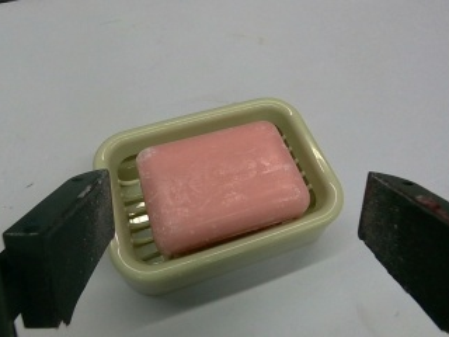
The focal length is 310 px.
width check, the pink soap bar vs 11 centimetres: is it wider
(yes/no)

No

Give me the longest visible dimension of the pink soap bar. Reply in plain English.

It's about 7.4 centimetres long.

